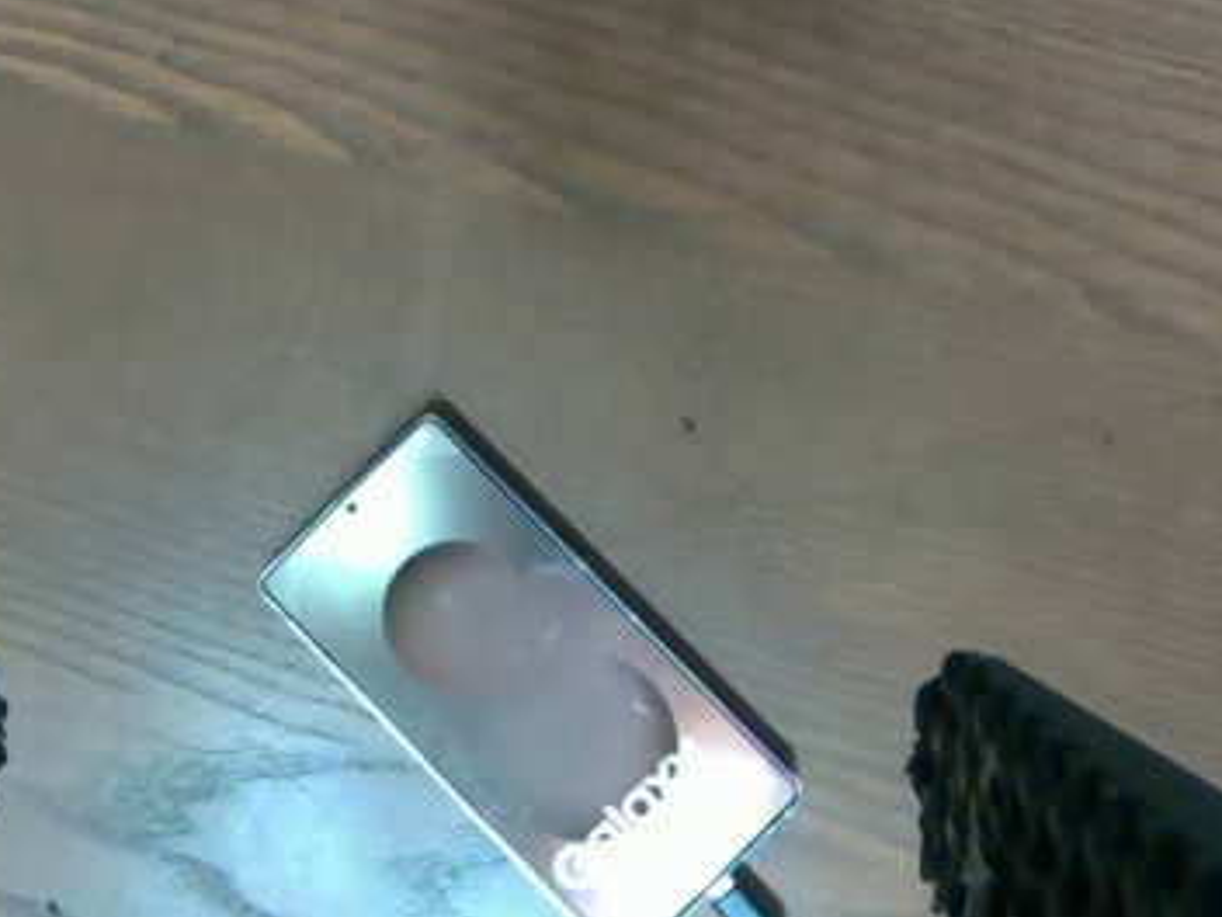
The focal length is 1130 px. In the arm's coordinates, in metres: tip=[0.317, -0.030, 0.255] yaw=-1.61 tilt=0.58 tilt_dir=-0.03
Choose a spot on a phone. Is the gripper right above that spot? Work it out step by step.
Phone: pixel (456, 602)
Going straight down, the gripper lands at: (458, 535)
Offset right in the picture ~ 0.000 m
Offset up in the picture ~ -0.021 m
Picture right, in the arm's axes = (cos(yaw), sin(yaw)) = (cos(-1.61), sin(-1.61)) = (-0.039, -0.999)
Picture up, in the arm's axes = (-sin(yaw), cos(yaw)) = (0.999, -0.039)
Move = offset right * picture right + offset up * picture up = 0.000 * (-0.039, -0.999) + (-0.021) * (0.999, -0.039) = (-0.021, 0.001) m
Goal = tip + move = (0.317, -0.030) + (-0.021, 0.001) = (0.296, -0.029) m
Distance to move = sqrt((-0.021)**2 + 0.001**2) = 0.021 m
Lined up (within 0.02 m)? 0.021 >= 0.02, so no
